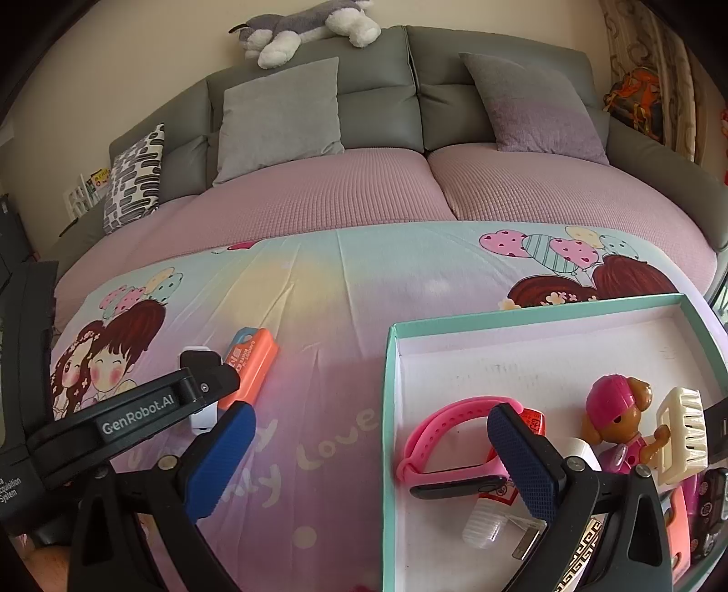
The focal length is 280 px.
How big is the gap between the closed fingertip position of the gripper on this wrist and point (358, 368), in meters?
0.061

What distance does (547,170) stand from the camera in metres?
0.435

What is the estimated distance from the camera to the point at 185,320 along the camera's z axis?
252 mm

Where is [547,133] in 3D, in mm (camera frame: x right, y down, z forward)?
(482, -511, 512)

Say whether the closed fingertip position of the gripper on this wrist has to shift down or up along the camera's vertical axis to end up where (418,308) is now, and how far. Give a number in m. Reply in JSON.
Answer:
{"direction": "up", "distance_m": 0.047}

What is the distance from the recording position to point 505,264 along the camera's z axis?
0.786 feet

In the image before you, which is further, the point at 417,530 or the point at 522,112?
the point at 522,112

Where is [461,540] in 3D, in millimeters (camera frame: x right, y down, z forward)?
(46, 110, 103)

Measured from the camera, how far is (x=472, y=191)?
0.421 meters

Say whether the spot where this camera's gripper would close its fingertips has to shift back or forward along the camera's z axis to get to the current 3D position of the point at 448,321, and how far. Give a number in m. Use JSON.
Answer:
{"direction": "forward", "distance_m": 0.037}

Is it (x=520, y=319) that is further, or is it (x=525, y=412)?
(x=520, y=319)

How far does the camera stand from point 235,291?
27.2 cm

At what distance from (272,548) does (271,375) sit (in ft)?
0.404

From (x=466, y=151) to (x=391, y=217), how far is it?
1.429 ft

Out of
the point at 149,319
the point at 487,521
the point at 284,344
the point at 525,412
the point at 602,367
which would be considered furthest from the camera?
the point at 149,319

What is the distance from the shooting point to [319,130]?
0.628 m

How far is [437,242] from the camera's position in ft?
0.919

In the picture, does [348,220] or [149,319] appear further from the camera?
[348,220]

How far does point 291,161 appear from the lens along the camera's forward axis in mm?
658

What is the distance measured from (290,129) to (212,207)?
31.9 cm

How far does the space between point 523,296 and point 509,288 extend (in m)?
0.014

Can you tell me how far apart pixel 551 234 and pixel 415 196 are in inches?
8.91

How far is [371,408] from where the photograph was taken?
0.551 feet

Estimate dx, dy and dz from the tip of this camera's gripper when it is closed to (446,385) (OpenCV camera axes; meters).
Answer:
(0.047, 0.003, 0.037)

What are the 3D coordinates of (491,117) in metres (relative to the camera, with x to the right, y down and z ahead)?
(0.335, -0.559, 0.561)

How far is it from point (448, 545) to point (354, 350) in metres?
0.143

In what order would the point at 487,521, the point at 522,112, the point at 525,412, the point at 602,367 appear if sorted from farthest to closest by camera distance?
the point at 522,112, the point at 602,367, the point at 525,412, the point at 487,521
